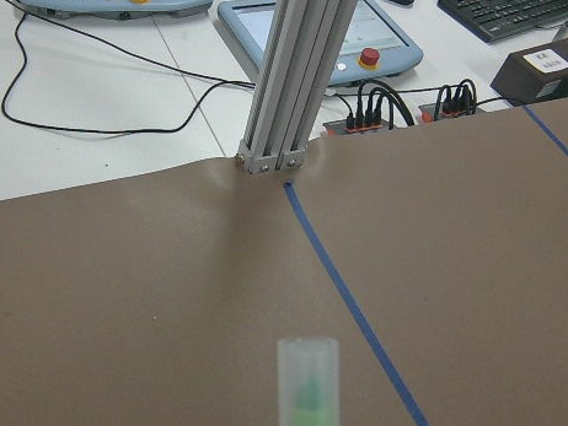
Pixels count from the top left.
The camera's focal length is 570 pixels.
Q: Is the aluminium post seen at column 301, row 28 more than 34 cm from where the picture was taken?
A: Yep
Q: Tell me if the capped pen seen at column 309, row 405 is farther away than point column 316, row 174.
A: Nope
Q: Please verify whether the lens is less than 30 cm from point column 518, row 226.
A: Nope
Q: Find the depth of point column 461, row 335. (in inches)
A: Point column 461, row 335 sits about 20.9 in away.
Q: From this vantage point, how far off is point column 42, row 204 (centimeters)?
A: Approximately 51.4 cm.
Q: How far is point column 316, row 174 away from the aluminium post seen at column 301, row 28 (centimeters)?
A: That's roughly 18.8 cm.
